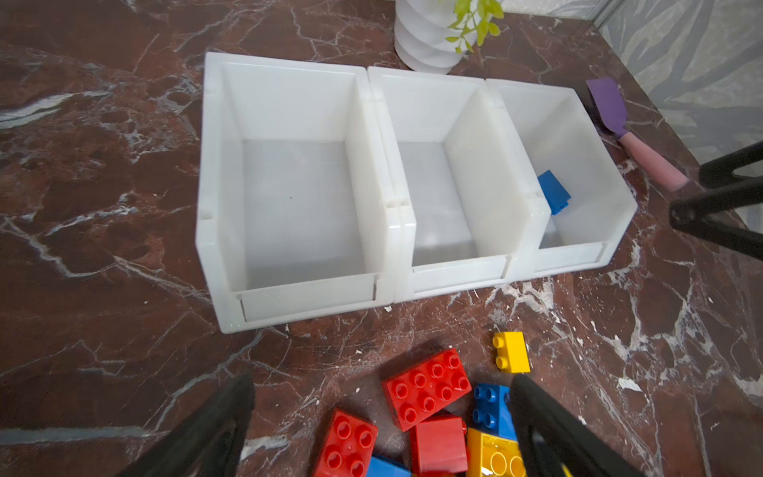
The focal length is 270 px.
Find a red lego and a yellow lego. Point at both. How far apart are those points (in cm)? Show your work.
Red lego: at (419, 391), depth ~ 20.4 cm
Yellow lego: at (512, 361), depth ~ 23.4 cm
Difference in the image plane ~ 8.6 cm
Depth difference = 23.4 - 20.4 = 3.0 cm
Distance = sqrt(difference in the image plane**2 + depth difference**2) = sqrt(8.6**2 + 3.0**2) = 9.1 cm
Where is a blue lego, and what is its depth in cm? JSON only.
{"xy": [491, 416], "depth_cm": 20.4}
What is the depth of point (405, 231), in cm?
18.5
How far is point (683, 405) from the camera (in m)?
0.279
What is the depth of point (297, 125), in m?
0.257
